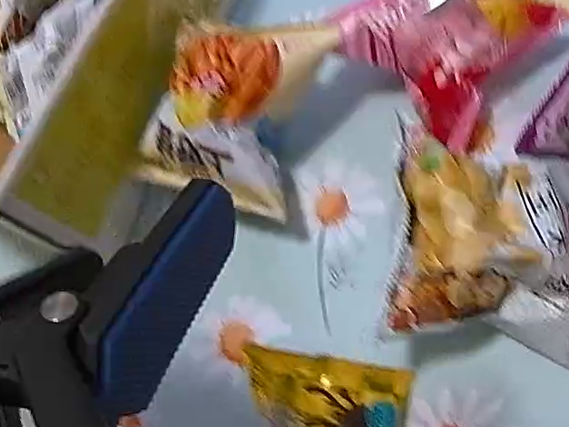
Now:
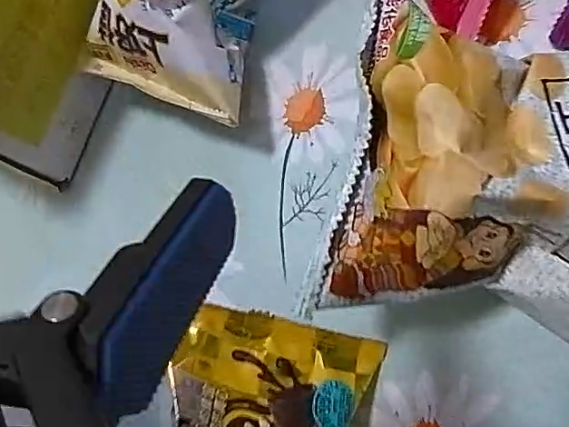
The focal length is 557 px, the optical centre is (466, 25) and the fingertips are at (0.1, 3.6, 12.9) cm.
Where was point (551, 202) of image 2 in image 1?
[532, 258]
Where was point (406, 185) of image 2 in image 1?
[438, 254]
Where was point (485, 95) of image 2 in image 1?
[482, 194]
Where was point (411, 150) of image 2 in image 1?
[440, 232]
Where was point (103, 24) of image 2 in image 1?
[162, 141]
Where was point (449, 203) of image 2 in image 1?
[469, 262]
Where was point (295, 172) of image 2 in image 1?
[329, 254]
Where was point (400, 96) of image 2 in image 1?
[428, 198]
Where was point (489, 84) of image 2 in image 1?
[484, 187]
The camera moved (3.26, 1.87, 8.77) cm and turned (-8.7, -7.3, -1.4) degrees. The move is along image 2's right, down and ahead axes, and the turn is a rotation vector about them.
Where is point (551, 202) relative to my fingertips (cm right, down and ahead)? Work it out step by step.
Match in image 1: (532, 258)
Lens distortion: significant, but it mostly cancels in the depth
Without the rotation = (532, 258) rotated by (8.7, 7.3, 1.4) degrees = (596, 170)
Disparity in x = 596 − 551 = 45 px
Pixels from centre = 596 − 466 = 130 px
Depth = (focal length × move right − pixels from centre × move ahead) / disparity = (557 × 3.26 − 130 × 8.77) / 45 = (1815.82 − 1140.1) / 45 = 675.72 / 45 = 15.0 cm
Right of the camera ≈ 2.4 cm
Down from the camera ≈ 5.0 cm
From the fingertips = (right, down, depth) − fingertips = (2.4, 5.0, 15.0) − (0.1, 3.6, 12.9) = (2.3, 1.4, 2.1) cm
If I closed now, would that point be between the fingertips? no
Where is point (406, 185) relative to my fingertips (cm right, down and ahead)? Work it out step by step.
Match in image 1: (438, 254)
Lens distortion: significant, but it mostly cancels in the depth
Without the rotation = (438, 254) rotated by (8.7, 7.3, 1.4) degrees = (505, 161)
Disparity in x = 505 − 406 = 99 px
Pixels from centre = 505 − 466 = 39 px
Depth = (focal length × move right − pixels from centre × move ahead) / disparity = (557 × 3.26 − 39 × 8.77) / 99 = (1815.82 − 342.03) / 99 = 1473.79 / 99 = 14.9 cm
Right of the camera ≈ -1.7 cm
Down from the camera ≈ 4.4 cm
From the fingertips = (right, down, depth) − fingertips = (-1.7, 4.4, 14.9) − (0.1, 3.6, 12.9) = (-1.8, 0.8, 2.0) cm
If I closed now, would that point be between the fingertips? no
